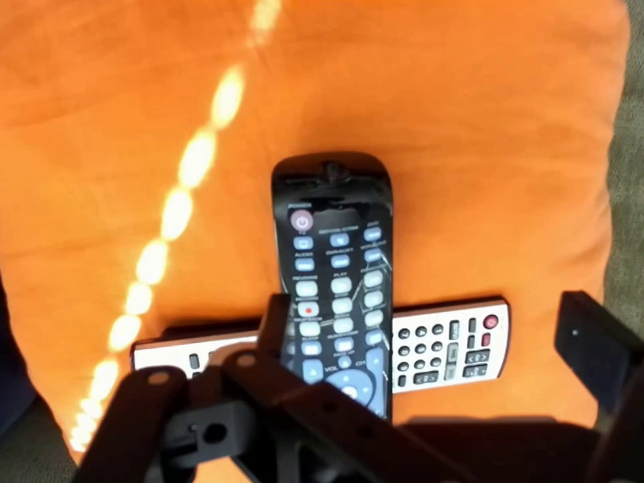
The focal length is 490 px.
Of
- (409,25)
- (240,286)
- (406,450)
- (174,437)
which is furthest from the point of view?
(240,286)

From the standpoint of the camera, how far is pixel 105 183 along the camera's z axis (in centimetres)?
21.6

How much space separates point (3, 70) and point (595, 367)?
0.802 feet

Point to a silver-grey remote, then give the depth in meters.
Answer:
(449,348), 0.252 meters

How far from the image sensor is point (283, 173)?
0.19 meters

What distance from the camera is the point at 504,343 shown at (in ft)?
0.84

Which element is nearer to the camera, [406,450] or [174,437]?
[406,450]

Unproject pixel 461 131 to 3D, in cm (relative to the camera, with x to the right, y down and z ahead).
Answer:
(6.0, -4.8, 21.2)

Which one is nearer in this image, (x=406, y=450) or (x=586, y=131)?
(x=406, y=450)

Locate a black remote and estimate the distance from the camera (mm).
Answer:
(335, 201), 190 mm

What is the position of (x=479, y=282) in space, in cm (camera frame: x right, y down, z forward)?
(8.0, 2.1, 24.7)

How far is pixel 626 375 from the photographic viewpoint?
0.12 metres

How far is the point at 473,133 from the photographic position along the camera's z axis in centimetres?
21.4

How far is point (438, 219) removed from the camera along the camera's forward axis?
0.742 feet

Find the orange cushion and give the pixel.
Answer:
(473, 134)

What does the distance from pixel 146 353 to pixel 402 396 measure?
0.14 metres

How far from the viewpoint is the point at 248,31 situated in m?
0.19

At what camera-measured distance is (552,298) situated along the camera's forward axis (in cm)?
26.7

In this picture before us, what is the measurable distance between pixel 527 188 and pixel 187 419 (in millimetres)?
188

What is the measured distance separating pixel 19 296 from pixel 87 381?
56 millimetres
